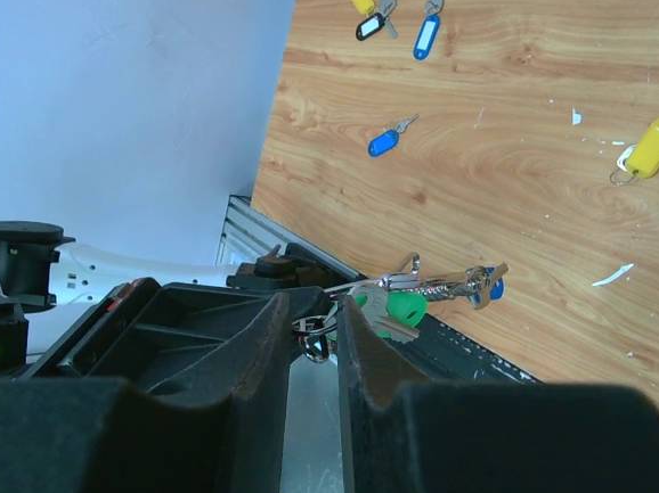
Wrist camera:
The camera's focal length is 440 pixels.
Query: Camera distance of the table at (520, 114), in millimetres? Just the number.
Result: 413
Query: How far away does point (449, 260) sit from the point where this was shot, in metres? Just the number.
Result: 0.467
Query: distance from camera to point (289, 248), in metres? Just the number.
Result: 0.668
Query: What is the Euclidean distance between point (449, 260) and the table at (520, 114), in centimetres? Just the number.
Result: 15.8
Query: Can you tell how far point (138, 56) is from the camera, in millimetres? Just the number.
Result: 644
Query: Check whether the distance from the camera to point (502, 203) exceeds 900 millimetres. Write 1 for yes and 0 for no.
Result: 0
